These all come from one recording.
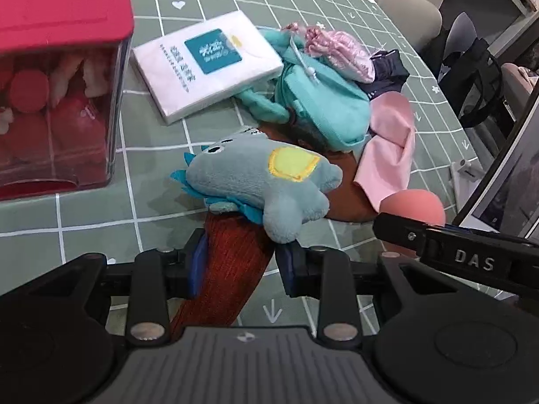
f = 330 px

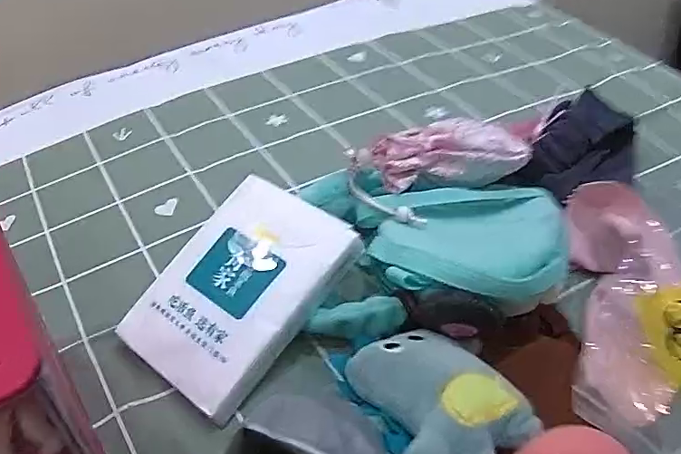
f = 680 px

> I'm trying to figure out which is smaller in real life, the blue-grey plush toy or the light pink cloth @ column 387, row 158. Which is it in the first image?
the blue-grey plush toy
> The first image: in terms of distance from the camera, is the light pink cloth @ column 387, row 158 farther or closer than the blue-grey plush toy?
farther
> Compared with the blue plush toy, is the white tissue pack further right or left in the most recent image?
left
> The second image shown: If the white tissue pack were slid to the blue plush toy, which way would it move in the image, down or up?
down
